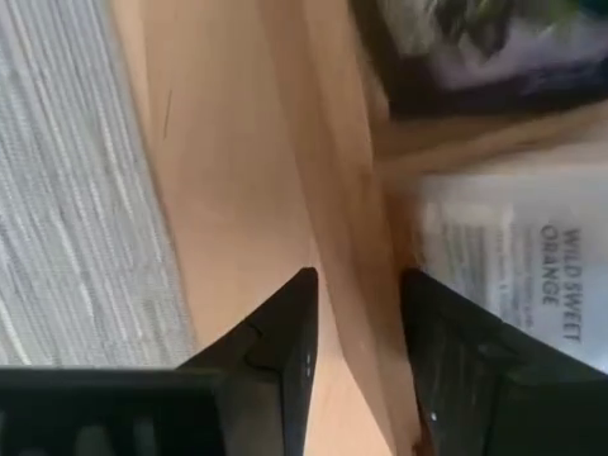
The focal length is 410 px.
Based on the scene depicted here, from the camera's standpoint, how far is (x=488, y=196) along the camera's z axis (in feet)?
0.272

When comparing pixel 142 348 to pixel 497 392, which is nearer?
pixel 497 392

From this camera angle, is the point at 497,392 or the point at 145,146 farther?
the point at 145,146

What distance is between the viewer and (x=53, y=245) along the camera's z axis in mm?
117

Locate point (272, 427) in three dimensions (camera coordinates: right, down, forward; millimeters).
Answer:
(-5, 31, 64)

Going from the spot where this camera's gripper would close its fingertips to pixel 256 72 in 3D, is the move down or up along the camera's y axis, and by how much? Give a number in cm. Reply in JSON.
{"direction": "up", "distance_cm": 5.9}

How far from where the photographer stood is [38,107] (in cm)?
10.6

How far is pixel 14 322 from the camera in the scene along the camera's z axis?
4.73 inches

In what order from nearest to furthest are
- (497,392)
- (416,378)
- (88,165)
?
(497,392) → (416,378) → (88,165)

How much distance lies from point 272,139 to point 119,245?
54mm

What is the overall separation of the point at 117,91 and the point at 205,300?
0.208 ft

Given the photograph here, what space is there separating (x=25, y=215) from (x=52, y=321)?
32mm

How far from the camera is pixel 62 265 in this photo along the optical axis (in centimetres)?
11.9

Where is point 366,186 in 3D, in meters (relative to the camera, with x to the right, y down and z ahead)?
(0.014, -0.009, 0.091)

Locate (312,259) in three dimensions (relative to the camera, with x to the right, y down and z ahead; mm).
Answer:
(3, 9, 123)

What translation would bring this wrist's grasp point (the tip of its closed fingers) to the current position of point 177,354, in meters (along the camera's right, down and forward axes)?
(-0.054, 0.022, 0.026)

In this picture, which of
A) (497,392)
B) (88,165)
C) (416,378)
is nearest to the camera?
(497,392)

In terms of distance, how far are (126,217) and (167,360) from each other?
0.049m

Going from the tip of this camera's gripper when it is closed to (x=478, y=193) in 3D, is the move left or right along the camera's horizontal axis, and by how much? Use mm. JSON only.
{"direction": "right", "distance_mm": 22}

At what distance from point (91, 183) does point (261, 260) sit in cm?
5.1

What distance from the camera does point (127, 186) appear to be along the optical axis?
0.116m

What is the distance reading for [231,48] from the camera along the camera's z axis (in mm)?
105

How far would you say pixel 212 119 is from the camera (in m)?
0.110

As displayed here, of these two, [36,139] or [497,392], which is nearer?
[497,392]

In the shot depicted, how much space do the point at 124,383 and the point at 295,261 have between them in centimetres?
9.0

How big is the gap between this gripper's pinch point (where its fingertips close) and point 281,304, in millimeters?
31

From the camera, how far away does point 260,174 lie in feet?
0.378
